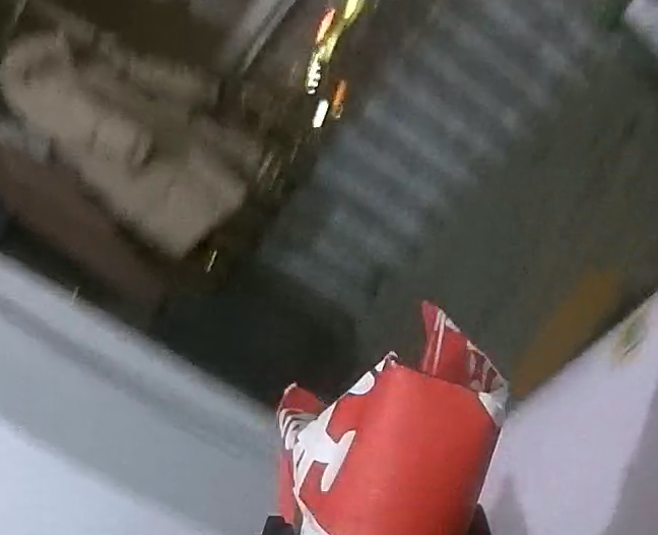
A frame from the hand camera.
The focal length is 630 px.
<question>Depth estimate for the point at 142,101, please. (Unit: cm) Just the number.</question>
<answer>205.7</answer>
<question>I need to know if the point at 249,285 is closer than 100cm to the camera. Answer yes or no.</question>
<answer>no</answer>
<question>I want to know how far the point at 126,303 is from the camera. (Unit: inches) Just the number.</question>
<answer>82.5</answer>
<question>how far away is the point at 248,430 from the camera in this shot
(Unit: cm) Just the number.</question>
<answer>160.5</answer>
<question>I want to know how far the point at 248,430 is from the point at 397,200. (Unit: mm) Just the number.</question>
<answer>1267</answer>
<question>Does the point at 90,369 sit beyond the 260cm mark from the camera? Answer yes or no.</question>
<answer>no</answer>
